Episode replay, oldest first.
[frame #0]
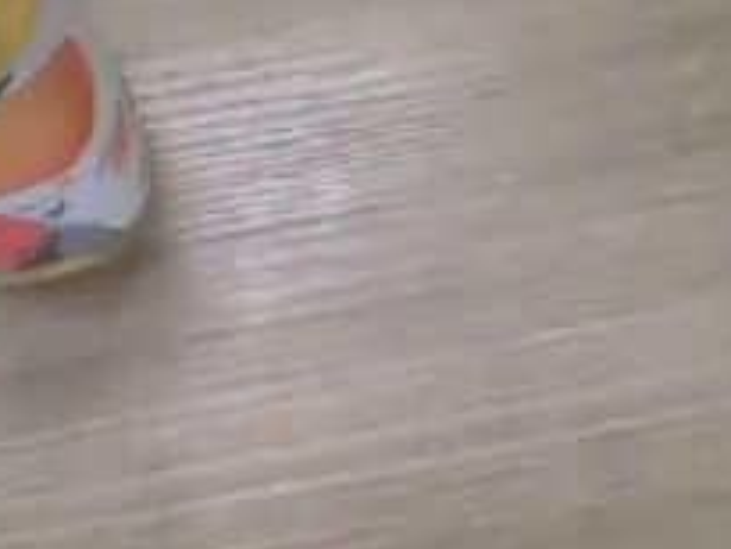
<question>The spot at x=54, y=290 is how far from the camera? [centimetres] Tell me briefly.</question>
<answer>I'd estimate 28.1 cm.</answer>
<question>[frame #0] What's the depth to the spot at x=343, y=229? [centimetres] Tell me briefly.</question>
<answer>29.4 cm, roughly.</answer>
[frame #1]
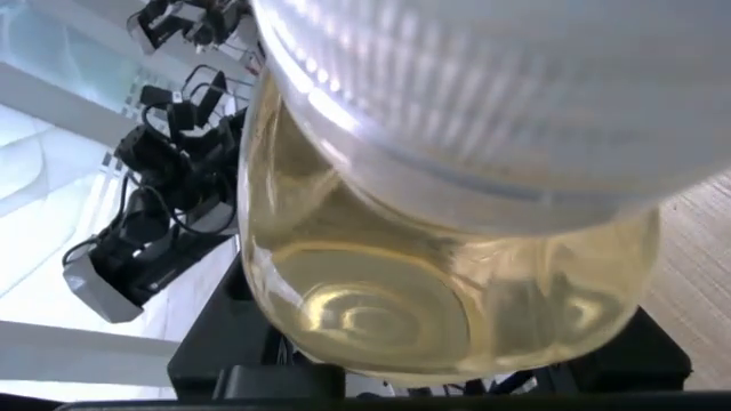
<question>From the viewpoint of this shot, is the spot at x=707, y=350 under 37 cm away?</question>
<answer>Yes.</answer>
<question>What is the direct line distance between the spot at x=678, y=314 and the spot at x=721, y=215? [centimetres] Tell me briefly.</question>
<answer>Somewhere around 8.0 cm.</answer>
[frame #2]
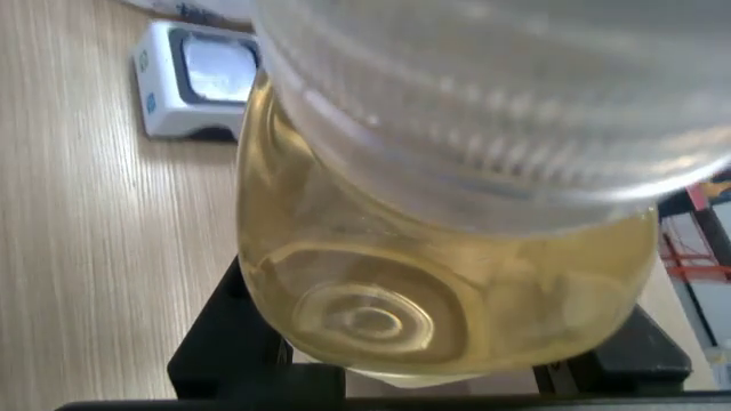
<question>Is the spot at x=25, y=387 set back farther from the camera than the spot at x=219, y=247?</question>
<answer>No.</answer>
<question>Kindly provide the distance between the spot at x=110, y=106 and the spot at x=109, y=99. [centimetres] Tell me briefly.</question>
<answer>I get 0.6 cm.</answer>
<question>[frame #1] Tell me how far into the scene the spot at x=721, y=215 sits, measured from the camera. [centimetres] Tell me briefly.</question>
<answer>About 27.0 cm from the camera.</answer>
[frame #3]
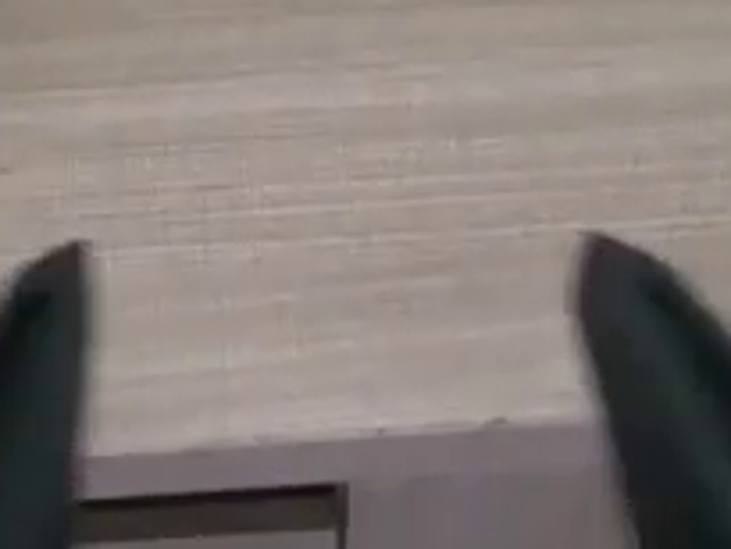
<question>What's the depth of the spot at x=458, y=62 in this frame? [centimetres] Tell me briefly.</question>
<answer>38.3 cm from the camera.</answer>
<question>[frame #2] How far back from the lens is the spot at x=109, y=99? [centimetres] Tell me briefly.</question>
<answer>Around 30.8 cm.</answer>
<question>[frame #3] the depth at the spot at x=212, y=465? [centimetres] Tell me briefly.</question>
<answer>The depth is 30.0 cm.</answer>
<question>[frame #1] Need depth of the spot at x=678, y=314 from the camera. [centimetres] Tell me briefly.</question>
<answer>Estimated at 26.5 cm.</answer>
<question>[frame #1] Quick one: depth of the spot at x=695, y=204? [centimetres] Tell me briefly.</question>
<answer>28.0 cm, roughly.</answer>
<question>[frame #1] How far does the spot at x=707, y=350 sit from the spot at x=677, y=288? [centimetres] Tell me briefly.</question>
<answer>They're about 4.3 cm apart.</answer>
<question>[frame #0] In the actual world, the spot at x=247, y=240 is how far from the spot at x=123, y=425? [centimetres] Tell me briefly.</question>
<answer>5.5 cm</answer>
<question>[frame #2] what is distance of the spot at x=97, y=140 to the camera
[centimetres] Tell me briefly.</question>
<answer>Around 29.3 cm.</answer>
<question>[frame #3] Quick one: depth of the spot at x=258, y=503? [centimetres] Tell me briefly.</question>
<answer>Maybe 35.0 cm.</answer>
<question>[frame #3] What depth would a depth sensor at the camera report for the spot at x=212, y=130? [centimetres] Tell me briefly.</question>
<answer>35.4 cm from the camera.</answer>
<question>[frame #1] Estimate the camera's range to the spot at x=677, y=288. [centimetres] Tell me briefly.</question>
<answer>27.0 cm or so.</answer>
